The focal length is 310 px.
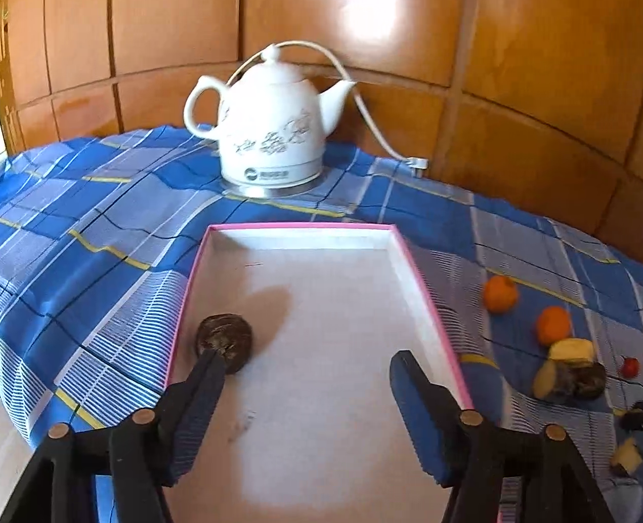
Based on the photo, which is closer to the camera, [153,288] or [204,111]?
[153,288]

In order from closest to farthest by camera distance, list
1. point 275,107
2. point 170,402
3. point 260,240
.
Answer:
point 170,402
point 260,240
point 275,107

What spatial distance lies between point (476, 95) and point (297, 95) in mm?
306

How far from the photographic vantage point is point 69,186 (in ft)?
1.40

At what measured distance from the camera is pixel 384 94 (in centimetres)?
46.8

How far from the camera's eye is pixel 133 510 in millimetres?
37

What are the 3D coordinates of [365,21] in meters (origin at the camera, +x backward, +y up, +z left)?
(-0.392, 0.393, -0.077)

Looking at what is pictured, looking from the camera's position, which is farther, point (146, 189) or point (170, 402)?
point (146, 189)

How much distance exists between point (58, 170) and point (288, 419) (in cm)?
70.7

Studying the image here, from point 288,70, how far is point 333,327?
12.57 inches

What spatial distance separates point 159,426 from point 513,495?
221mm

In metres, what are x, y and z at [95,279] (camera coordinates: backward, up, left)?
(-0.252, -0.016, 0.226)

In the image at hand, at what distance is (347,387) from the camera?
0.673 feet

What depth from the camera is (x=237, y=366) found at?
0.651ft

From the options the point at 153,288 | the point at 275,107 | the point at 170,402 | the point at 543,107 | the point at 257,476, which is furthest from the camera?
the point at 543,107

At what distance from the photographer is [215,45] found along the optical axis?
47.3 centimetres

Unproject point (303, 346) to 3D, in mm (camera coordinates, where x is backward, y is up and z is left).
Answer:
(-229, -64, 14)

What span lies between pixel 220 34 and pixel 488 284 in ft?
2.00

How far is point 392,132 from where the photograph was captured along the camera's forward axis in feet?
1.66

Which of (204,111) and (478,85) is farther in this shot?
(204,111)

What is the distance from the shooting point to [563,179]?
436 millimetres

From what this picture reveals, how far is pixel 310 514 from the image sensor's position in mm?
135

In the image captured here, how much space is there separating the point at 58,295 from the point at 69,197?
0.955 feet
